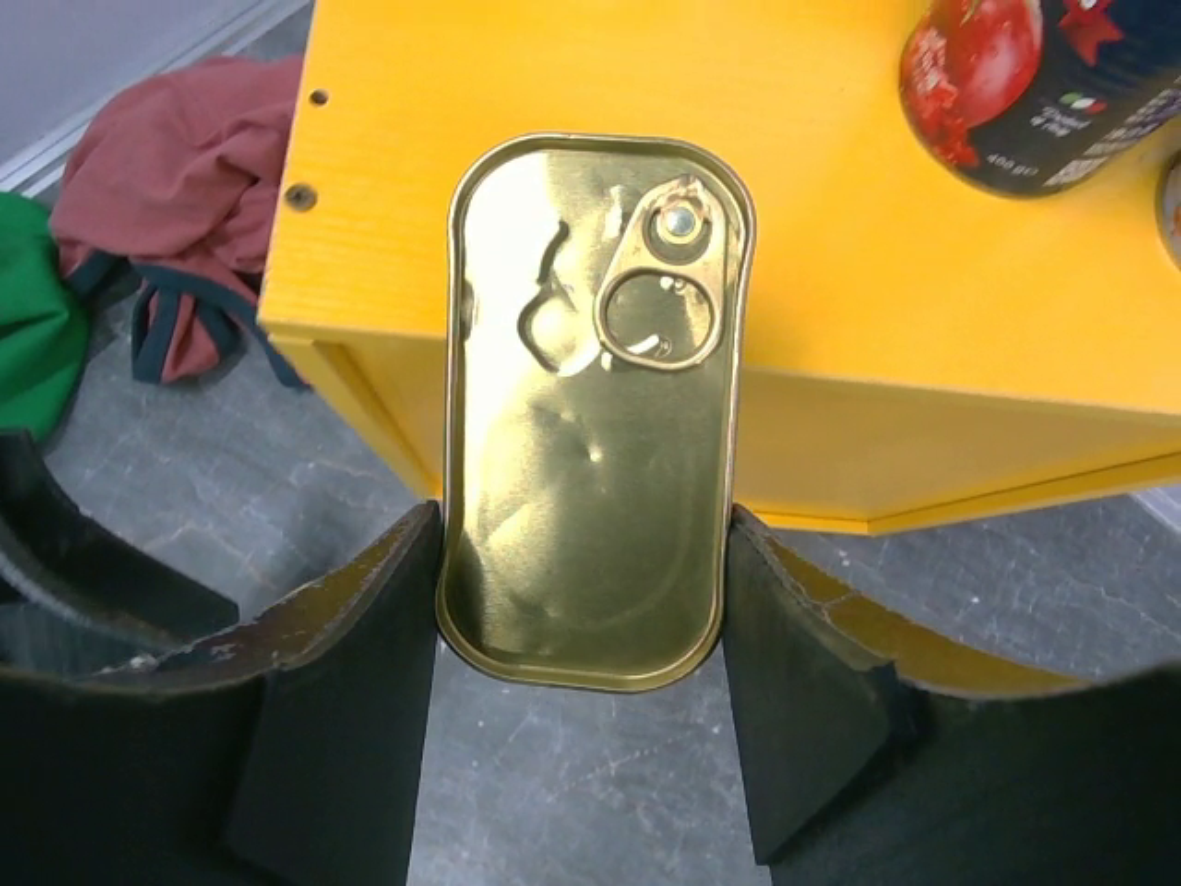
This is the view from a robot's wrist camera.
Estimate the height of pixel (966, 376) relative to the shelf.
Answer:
0.0 cm
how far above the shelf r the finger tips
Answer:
3.5 cm
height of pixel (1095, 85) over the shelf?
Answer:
4.6 cm
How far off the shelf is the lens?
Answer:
18.4 cm
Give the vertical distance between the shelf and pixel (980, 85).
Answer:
2.8 cm
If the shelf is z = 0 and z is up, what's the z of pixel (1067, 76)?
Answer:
4.5 cm
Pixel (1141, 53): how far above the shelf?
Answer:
5.7 cm
